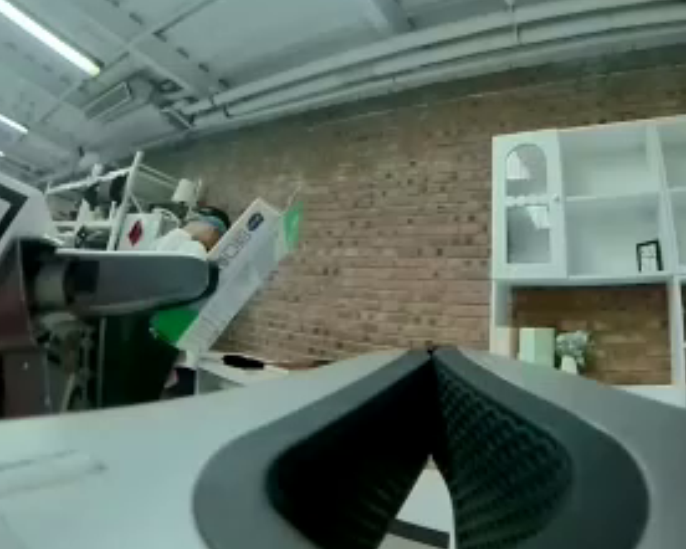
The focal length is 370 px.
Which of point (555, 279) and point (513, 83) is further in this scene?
point (513, 83)

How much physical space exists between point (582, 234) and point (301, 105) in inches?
90.36

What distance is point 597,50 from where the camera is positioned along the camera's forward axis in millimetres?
1488

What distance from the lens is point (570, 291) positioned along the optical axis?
151.0 cm

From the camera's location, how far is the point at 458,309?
6.021 feet

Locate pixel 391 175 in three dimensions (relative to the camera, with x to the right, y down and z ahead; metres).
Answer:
(0.280, -0.591, 2.197)

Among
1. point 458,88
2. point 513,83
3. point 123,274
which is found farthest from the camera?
point 458,88

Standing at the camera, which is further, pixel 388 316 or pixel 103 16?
pixel 103 16

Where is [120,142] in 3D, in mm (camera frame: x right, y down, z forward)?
(-2820, -1460, 4354)

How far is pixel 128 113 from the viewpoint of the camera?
351.5 cm

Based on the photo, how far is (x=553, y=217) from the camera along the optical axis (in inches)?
51.51

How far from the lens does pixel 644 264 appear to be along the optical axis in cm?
124.0

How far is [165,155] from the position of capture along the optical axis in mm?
4036

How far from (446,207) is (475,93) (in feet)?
2.411

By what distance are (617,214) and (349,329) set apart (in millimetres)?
1529

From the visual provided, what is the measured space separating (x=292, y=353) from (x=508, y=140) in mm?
1772

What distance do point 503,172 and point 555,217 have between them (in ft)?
1.012

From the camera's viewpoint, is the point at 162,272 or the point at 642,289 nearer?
the point at 162,272

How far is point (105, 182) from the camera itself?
317.5 cm

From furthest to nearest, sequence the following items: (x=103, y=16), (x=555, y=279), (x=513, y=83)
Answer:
(x=103, y=16) > (x=513, y=83) > (x=555, y=279)

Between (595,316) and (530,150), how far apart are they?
80.1 centimetres

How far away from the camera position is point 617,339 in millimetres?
1367

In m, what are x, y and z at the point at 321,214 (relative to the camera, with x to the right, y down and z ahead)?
(-0.143, -0.382, 2.471)
